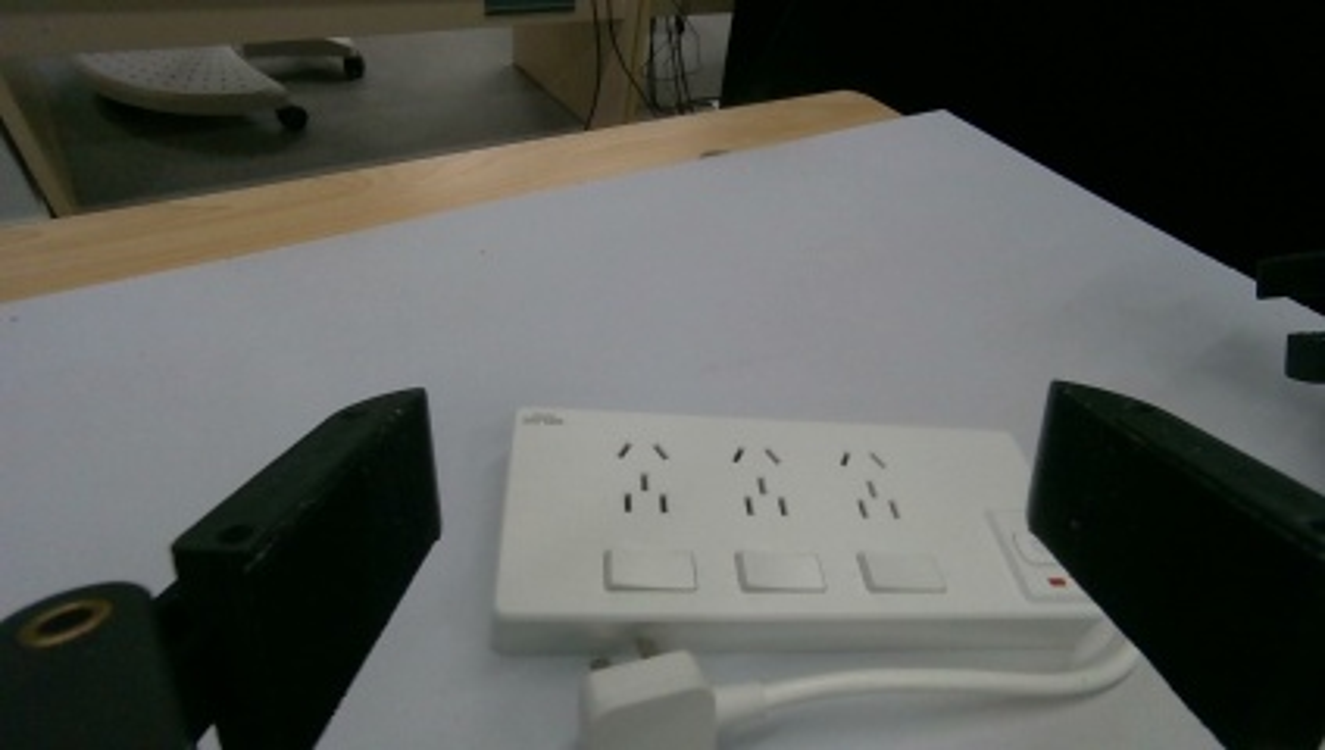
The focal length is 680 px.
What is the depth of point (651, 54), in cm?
173.7
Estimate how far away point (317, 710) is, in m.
0.070
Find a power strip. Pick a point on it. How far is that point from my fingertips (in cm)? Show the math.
Where the fingertips would meet: at (720, 420), depth ~ 11.4 cm
Power strip: at (782, 523), depth ~ 24.1 cm
Forward = object depth - fingertip depth = 24.1 - 11.4 = 12.7 cm
Right of the fingertips ~ 3.3 cm
Down from the fingertips ~ 4.5 cm
Distance = sqrt(forward**2 + right**2 + down**2) = sqrt(12.7**2 + 3.3**2 + 4.5**2) = 13.9 cm
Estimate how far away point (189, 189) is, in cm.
138.9
